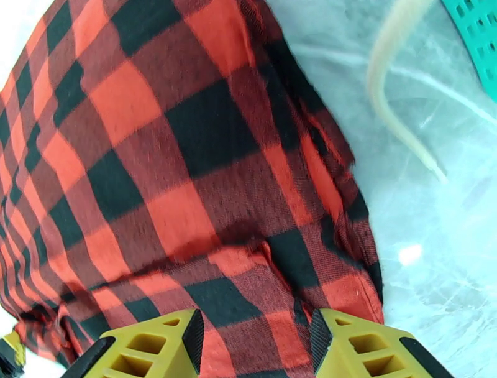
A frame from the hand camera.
The cloth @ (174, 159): lateral and vertical shift needed to align the TCP? Left by 1.8 in, then up by 1.5 in
Report the distance the cloth lies ahead of the fingertips along the gripper's heading. 2.7 in
